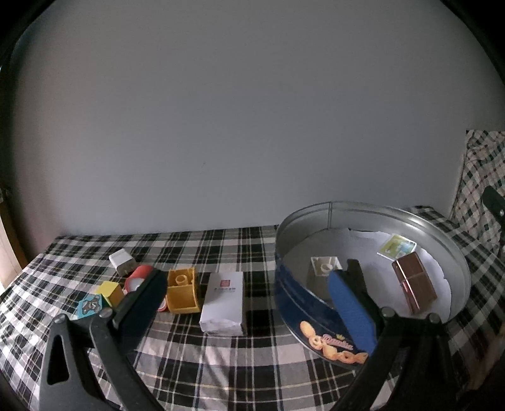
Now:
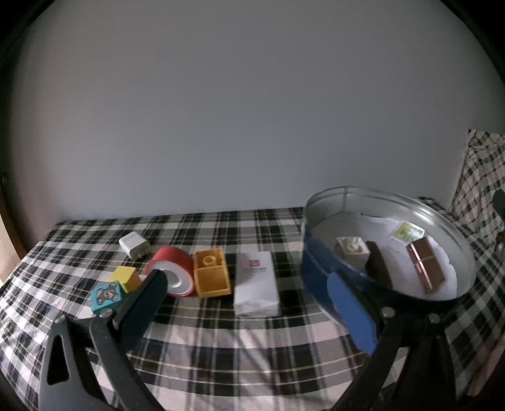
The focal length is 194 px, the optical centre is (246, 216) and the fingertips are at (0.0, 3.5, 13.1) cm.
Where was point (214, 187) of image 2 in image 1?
[199, 206]
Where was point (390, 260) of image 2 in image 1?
[375, 279]
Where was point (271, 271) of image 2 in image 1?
[241, 291]
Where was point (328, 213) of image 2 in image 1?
[312, 230]
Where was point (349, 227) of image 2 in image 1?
[334, 244]
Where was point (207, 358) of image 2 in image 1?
[173, 369]
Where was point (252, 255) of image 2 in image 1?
[224, 275]
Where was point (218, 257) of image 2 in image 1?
[190, 276]
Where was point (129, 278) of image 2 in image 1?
[112, 292]
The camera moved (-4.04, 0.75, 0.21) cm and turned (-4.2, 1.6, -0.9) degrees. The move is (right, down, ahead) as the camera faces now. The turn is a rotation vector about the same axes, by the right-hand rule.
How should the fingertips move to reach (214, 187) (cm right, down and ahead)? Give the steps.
In image 1: (199, 206)
Lens distortion: small
With the camera's turn undone = (199, 206) rotated by (4.2, -1.6, 0.9) degrees = (193, 191)
Shift in x = 193 − 214 = -21 px
Pixels from centre = 193 − 246 = -53 px
Depth = (focal length × move right − pixels from centre × move ahead) / shift = (194 × (-4.04) − (-53) × 0.21) / (-21) = (-783.76 − (-11.13)) / (-21) = -772.63 / (-21) = 36.8 cm
Right of the camera ≈ -6.3 cm
Down from the camera ≈ -5.6 cm
Offset = (right, down, depth) − fingertips = (-6.3, -5.6, 36.8) − (0.0, 3.5, 13.1) = (-6.3, -9.1, 23.7) cm
If I closed now, would that point be between the fingertips? no
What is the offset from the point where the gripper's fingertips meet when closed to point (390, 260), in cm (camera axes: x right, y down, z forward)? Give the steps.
In image 1: (375, 279)
Lens distortion: too large to triangulate
Depth ≈ 21.4 cm
Right of the camera ≈ 20.4 cm
Down from the camera ≈ 6.2 cm
Offset = (right, down, depth) − fingertips = (20.4, 6.2, 21.4) − (0.0, 3.5, 13.1) = (20.4, 2.7, 8.3) cm
If I closed now, would that point be between the fingertips? no
